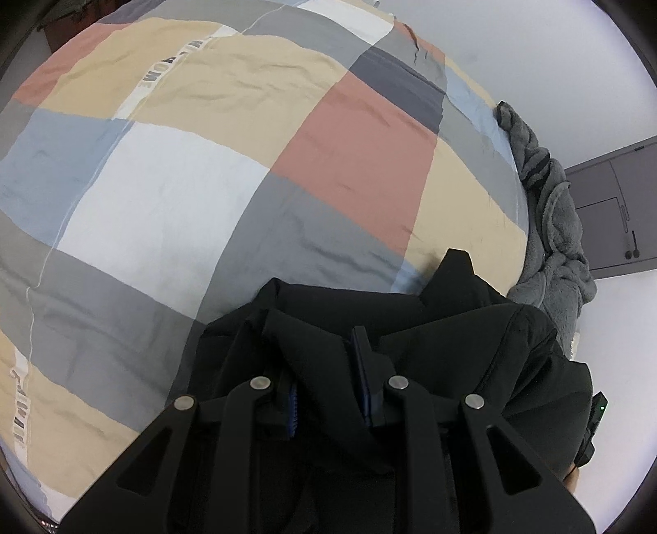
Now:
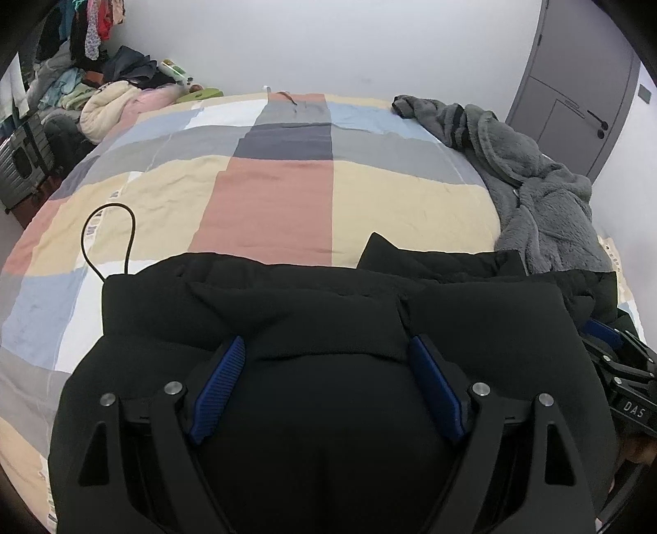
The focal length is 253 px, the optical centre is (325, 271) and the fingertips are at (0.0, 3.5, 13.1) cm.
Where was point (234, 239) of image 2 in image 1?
[331, 172]
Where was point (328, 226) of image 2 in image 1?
[416, 206]
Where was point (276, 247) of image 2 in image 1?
[369, 204]
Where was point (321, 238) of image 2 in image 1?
[407, 216]
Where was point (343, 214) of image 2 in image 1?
[431, 201]
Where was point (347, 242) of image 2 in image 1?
[425, 232]
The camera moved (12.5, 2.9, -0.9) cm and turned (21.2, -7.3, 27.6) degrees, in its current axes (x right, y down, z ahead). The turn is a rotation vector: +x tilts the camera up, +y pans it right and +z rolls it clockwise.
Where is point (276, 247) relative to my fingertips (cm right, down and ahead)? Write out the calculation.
Same point in image 1: (369, 204)
Lens distortion: small
Corrected for the turn = (369, 204) rotated by (-21.2, 7.3, -27.6) degrees = (386, 275)
Disparity in x = 386 - 276 = 110 px
Pixels from centre = 386 - 325 = 61 px
Depth = (focal length * move right - pixels from centre * move ahead) / disparity = (253 * 12.5 - 61 * (-0.9)) / 110 = (3162.5 - (-54.9)) / 110 = 3217.4 / 110 = 29.2 cm
Right of the camera = (x - centre x) * depth / focal length = (276 - 325) * 29.2 / 253 = -5.7 cm
Down from the camera = (y - centre y) * depth / focal length = (247 - 271) * 29.2 / 253 = -2.8 cm
Offset = (right, down, depth) - fingertips = (-5.7, -2.8, 29.2) - (0.0, 3.5, 13.1) = (-5.7, -6.3, 16.1) cm
Between the fingers? no
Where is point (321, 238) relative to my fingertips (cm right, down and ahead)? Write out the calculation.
Same point in image 1: (407, 216)
Lens distortion: small
Corrected for the turn = (407, 216) rotated by (-21.2, 7.3, -27.6) degrees = (426, 267)
Disparity in x = 426 - 321 = 105 px
Pixels from centre = 426 - 325 = 101 px
Depth = (focal length * move right - pixels from centre * move ahead) / disparity = (253 * 12.5 - 101 * (-0.9)) / 105 = (3162.5 - (-90.9)) / 105 = 3253.4 / 105 = 31.0 cm
Right of the camera = (x - centre x) * depth / focal length = (321 - 325) * 31.0 / 253 = -0.5 cm
Down from the camera = (y - centre y) * depth / focal length = (238 - 271) * 31.0 / 253 = -4.0 cm
Offset = (right, down, depth) - fingertips = (-0.5, -4.0, 31.0) - (0.0, 3.5, 13.1) = (-0.5, -7.5, 17.9) cm
Between the fingers? no
